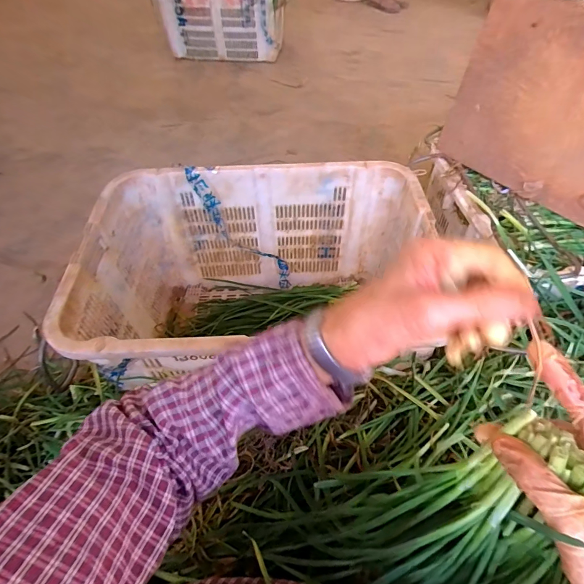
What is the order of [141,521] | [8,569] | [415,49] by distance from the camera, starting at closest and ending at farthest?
[8,569] < [141,521] < [415,49]

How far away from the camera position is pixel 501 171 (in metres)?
0.739

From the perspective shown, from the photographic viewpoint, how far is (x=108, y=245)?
75.8 cm

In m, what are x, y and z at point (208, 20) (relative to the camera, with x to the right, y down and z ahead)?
(-0.407, -1.323, 1.794)

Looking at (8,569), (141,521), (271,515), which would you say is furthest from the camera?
(271,515)

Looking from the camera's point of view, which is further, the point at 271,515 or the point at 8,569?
the point at 271,515

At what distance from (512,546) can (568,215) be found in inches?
24.92

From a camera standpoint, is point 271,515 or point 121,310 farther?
point 121,310

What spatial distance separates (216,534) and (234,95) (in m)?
1.624

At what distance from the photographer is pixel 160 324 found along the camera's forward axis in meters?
0.954

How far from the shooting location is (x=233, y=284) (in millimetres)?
1073

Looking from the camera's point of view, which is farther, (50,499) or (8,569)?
(50,499)

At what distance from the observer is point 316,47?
199.3 cm

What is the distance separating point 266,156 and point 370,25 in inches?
50.94

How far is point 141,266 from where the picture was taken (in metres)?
0.882

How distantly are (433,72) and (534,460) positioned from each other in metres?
2.116

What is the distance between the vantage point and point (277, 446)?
0.532 m

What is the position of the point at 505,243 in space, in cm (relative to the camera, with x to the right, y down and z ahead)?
(36.5, -8.3, 63.0)

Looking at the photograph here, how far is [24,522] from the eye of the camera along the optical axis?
214 mm

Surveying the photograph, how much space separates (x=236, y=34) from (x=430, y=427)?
2043mm

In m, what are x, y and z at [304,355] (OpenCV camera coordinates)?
(0.008, 0.044, 0.252)

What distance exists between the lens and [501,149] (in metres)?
0.727

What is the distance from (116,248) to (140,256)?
97 millimetres
